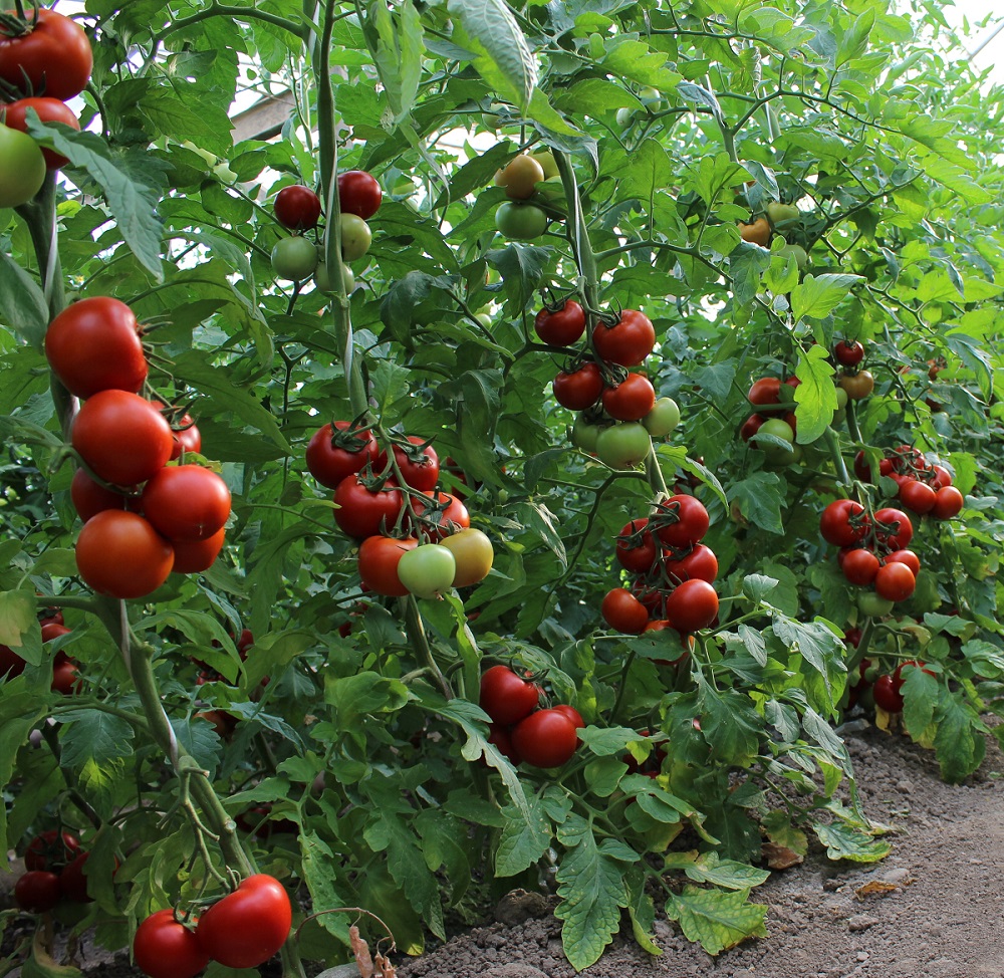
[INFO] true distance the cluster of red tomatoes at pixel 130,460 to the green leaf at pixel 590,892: 2 ft
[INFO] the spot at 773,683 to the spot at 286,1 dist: 3 ft
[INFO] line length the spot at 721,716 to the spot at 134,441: 2 ft
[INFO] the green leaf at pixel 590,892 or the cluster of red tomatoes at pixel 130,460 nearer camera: the cluster of red tomatoes
